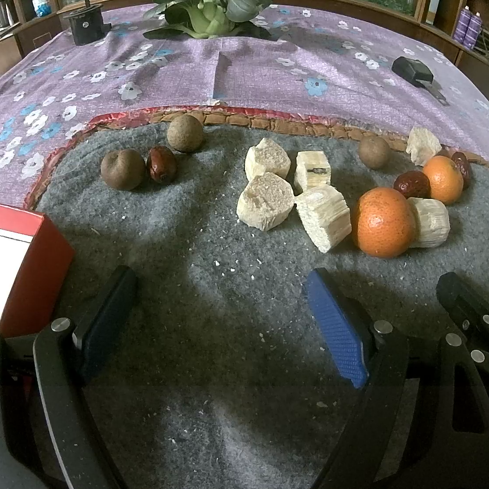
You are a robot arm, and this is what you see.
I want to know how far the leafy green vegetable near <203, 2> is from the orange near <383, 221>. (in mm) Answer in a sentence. The real-world distance between the leafy green vegetable near <203, 2> and the orange near <383, 221> is approximately 317 millimeters.
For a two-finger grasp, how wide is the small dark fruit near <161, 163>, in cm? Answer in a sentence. The width across the small dark fruit near <161, 163> works out to 1.6 centimeters.
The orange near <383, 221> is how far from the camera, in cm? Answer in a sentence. The z-distance from the camera to the orange near <383, 221> is 10.4 centimeters.
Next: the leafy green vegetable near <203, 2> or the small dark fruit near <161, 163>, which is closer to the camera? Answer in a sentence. In the comparison between the leafy green vegetable near <203, 2> and the small dark fruit near <161, 163>, the closer to the camera is the small dark fruit.
